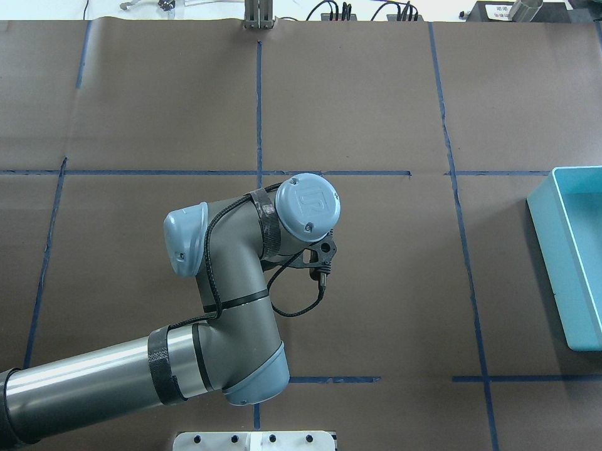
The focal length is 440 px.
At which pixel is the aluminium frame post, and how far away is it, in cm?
(258, 14), 99.1 cm
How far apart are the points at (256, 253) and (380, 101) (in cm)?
63.0
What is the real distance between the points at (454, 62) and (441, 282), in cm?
51.9
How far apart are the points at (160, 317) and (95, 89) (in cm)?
53.0
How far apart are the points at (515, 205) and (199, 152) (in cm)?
65.0
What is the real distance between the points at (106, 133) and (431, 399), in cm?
81.5
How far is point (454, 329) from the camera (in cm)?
79.0
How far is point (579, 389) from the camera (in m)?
0.757
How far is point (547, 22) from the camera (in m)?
1.048
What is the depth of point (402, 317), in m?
0.795
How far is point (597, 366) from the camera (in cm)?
76.8
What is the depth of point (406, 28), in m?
1.033
